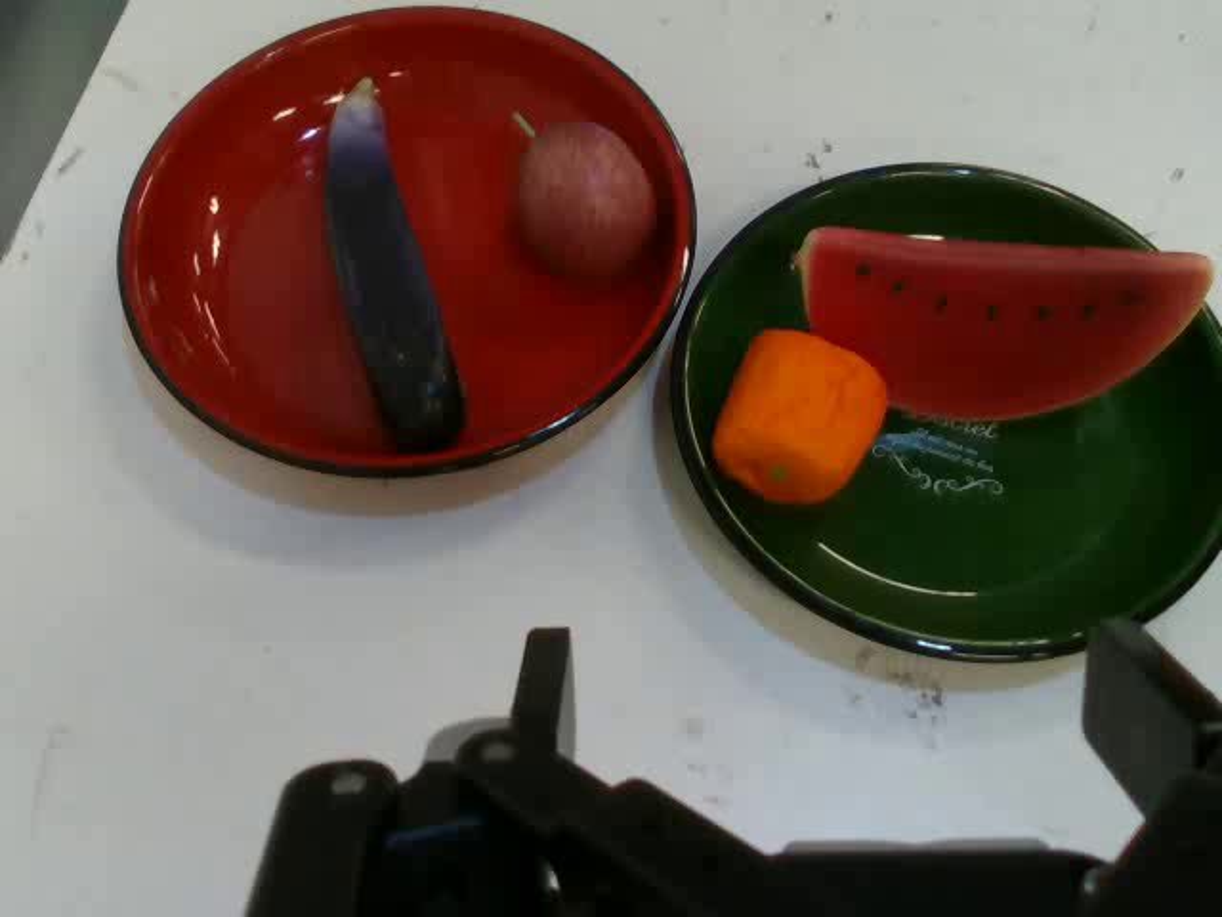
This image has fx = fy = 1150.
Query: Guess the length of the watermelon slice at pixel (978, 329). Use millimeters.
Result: about 138 millimeters
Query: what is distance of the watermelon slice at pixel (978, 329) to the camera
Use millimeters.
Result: about 449 millimeters
